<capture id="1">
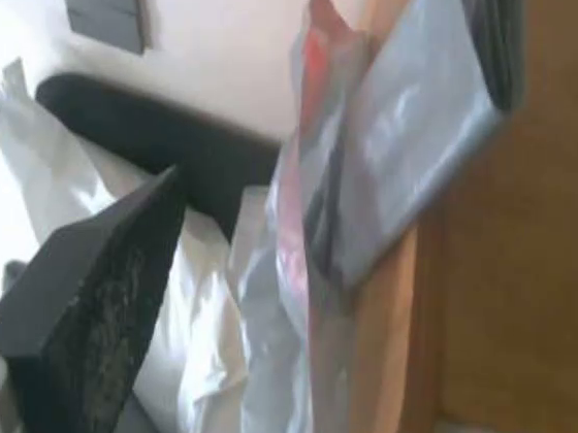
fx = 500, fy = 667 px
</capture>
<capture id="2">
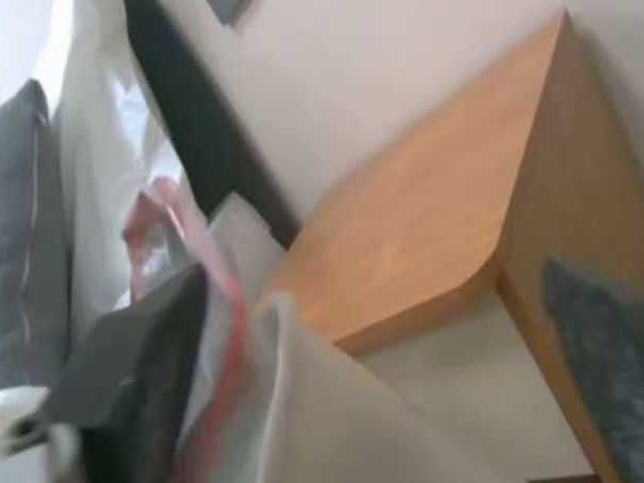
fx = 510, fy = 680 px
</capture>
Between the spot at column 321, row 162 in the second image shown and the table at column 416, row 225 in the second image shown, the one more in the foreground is the table at column 416, row 225 in the second image shown.
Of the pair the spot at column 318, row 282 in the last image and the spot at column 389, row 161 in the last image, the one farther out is the spot at column 389, row 161 in the last image.
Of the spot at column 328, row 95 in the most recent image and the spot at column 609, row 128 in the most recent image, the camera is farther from the spot at column 328, row 95 in the most recent image.
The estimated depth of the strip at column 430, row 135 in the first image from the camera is 0.15 m.
